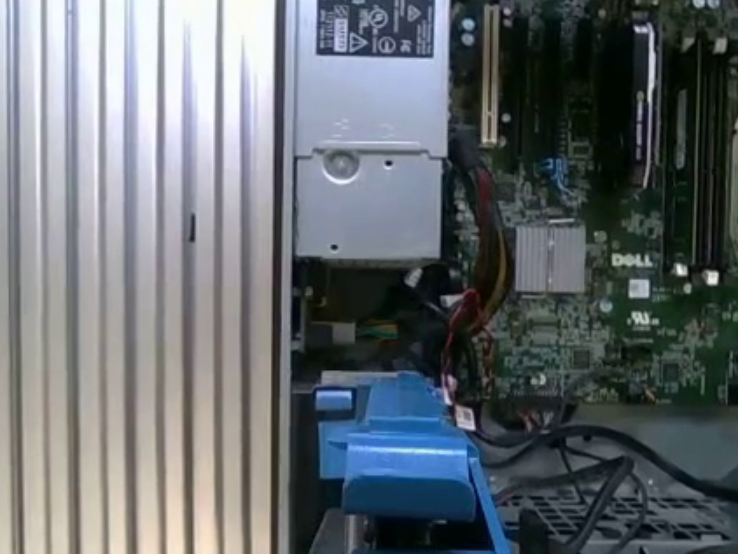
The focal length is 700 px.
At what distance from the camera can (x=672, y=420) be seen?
1.514 ft

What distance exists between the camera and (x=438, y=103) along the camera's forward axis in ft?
0.991

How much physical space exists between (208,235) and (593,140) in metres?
0.256

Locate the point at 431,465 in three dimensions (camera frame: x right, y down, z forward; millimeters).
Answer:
(9, 28, 100)

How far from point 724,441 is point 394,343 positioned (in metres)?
0.244

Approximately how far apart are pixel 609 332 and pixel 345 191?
0.233m

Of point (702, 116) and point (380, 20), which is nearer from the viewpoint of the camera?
point (380, 20)

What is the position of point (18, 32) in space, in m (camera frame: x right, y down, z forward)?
(-0.235, -0.164, 0.462)

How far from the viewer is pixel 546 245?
17.42 inches

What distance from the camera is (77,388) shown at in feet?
1.487

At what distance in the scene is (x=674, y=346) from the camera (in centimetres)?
45.1

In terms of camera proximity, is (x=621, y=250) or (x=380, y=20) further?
(x=621, y=250)

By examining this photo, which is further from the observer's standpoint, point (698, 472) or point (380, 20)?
point (698, 472)

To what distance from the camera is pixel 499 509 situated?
1.355 ft

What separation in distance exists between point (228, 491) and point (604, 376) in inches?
10.18

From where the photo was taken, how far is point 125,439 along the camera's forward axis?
0.451 m

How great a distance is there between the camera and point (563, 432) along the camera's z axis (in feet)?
1.464
